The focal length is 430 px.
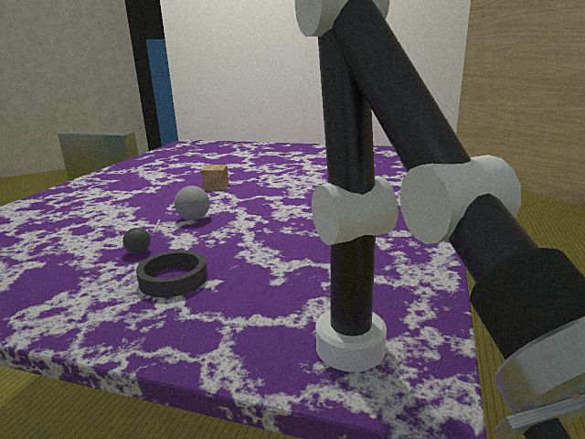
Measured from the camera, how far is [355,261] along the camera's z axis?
393mm

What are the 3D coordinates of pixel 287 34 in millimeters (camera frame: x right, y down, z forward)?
(-16, -586, 1349)

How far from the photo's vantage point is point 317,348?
44.5cm

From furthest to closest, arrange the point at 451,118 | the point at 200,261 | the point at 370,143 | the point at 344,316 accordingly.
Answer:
1. the point at 451,118
2. the point at 200,261
3. the point at 344,316
4. the point at 370,143

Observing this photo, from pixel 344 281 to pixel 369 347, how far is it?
7.1cm

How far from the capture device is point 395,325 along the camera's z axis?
496 millimetres

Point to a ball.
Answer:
(136, 240)

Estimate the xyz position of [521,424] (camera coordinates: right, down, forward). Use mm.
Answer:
(107, 96, 198)

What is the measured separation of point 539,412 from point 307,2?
12.65 inches

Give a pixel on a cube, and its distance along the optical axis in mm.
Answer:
[215,177], 981 mm

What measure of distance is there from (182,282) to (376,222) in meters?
0.302

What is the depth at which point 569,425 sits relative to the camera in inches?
43.51

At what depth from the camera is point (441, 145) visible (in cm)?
29.6

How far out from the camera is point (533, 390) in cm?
20.2

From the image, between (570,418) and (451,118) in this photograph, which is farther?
(451,118)

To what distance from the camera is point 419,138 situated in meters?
0.301

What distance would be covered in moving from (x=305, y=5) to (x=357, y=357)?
0.320 metres

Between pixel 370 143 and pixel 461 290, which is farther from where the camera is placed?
pixel 461 290

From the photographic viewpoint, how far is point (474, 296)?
0.253 meters
